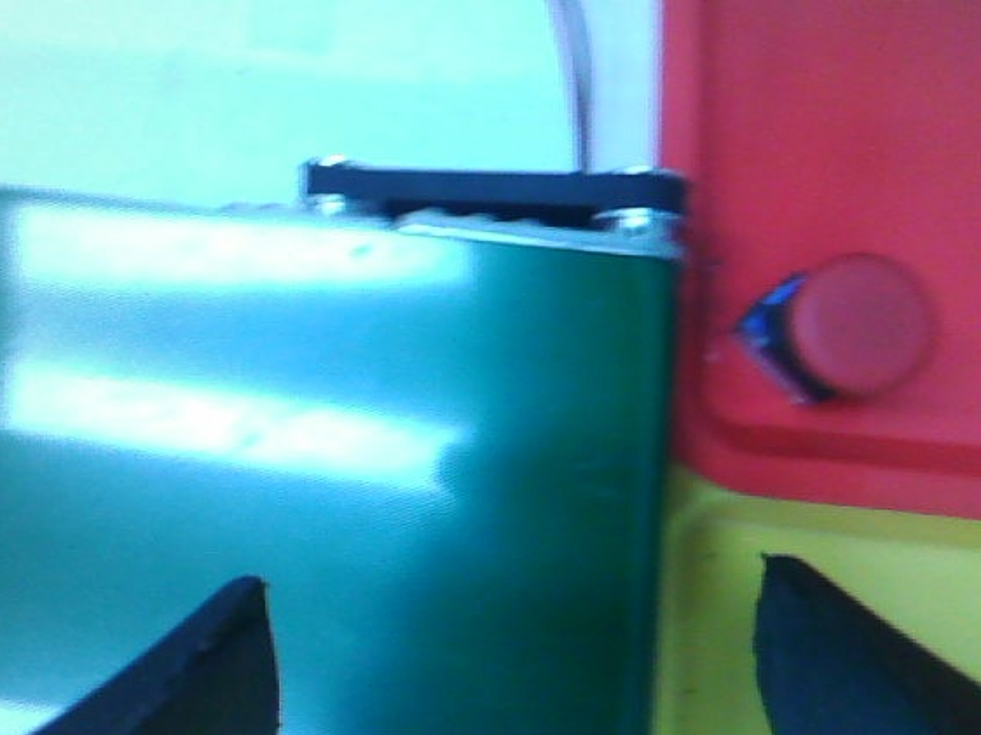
Operator: Which way and how far, on each of its three axes, should the hand travel to reach the red tray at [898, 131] in centimetres?
Robot: right 13.7 cm, up 5.1 cm, forward 23.0 cm
